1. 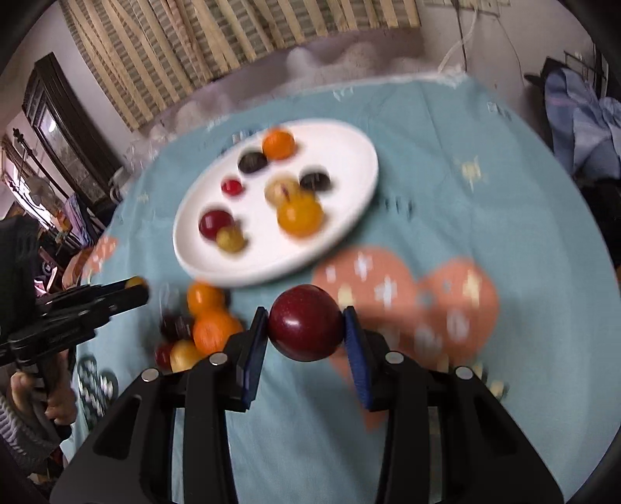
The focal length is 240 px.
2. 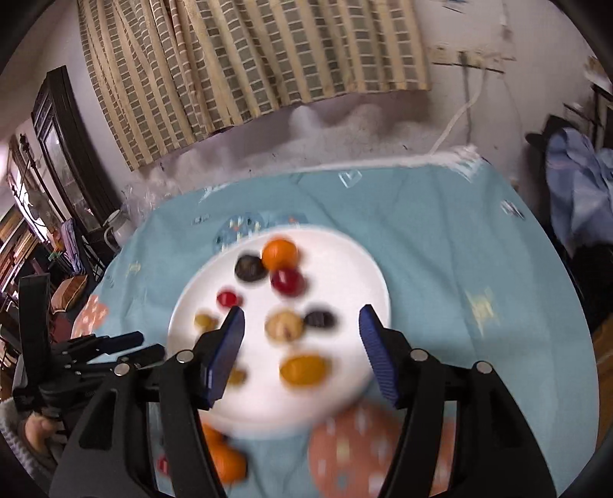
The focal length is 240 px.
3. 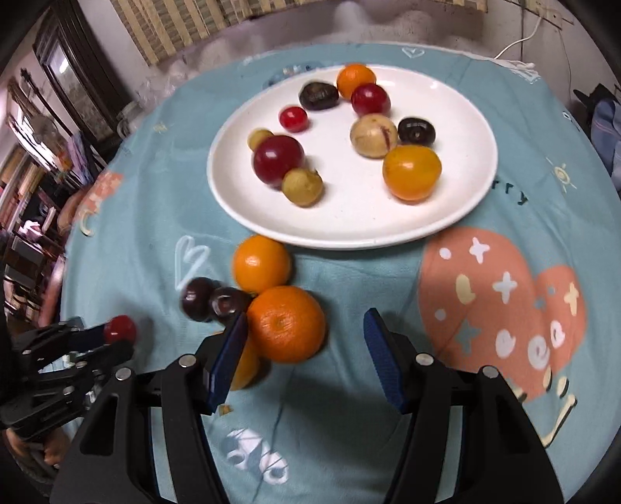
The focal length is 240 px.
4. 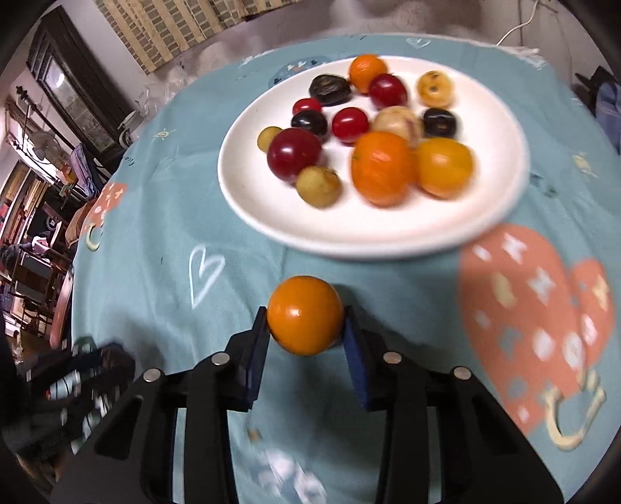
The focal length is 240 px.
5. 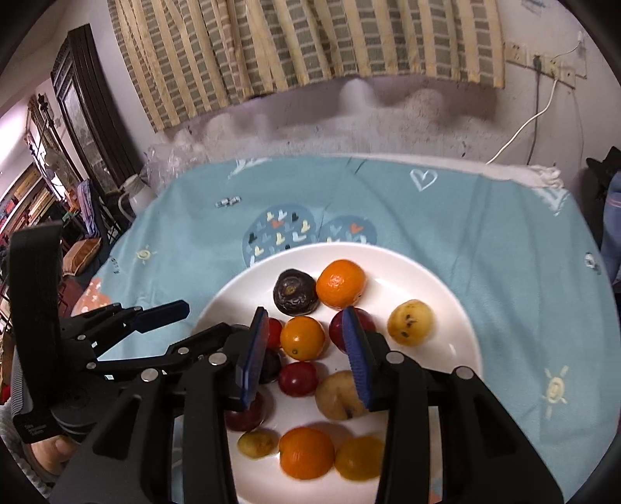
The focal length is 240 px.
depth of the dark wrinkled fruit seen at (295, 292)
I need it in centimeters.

22.0 centimetres.

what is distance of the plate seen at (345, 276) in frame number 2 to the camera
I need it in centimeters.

26.0 centimetres or so.

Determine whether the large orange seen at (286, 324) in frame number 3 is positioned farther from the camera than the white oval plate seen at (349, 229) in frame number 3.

no

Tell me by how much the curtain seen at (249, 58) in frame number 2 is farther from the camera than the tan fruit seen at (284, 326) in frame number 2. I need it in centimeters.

About 35.8 centimetres.

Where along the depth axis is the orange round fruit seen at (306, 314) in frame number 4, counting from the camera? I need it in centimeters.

9.8 centimetres from the camera.

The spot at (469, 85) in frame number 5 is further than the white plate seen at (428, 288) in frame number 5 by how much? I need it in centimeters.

That's about 30.8 centimetres.

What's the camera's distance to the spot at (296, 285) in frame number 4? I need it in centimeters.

The camera is 10.5 centimetres from the spot at (296, 285) in frame number 4.

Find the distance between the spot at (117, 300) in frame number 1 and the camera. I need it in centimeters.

It's about 14.5 centimetres away.

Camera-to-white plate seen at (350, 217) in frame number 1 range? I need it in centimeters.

About 18.5 centimetres.

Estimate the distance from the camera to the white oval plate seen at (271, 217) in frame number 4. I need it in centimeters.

Somewhere near 15.2 centimetres.

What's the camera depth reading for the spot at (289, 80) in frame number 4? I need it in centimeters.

It's roughly 22.2 centimetres from the lens.

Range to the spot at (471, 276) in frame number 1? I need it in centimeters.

It's roughly 14.7 centimetres from the lens.

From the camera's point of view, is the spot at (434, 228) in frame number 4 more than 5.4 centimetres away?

yes

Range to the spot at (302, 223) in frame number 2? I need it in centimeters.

The depth is 35.0 centimetres.

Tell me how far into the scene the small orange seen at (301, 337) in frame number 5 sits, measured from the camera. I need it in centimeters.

17.7 centimetres or so.

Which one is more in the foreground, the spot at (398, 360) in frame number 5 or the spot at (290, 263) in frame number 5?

It's the spot at (398, 360) in frame number 5.

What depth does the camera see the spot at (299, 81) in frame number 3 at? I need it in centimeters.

It's roughly 23.7 centimetres from the lens.

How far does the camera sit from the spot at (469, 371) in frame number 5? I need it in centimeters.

It's 6.3 centimetres away.

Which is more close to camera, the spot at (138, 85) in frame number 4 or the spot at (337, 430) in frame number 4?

Pretty sure it's the spot at (337, 430) in frame number 4.

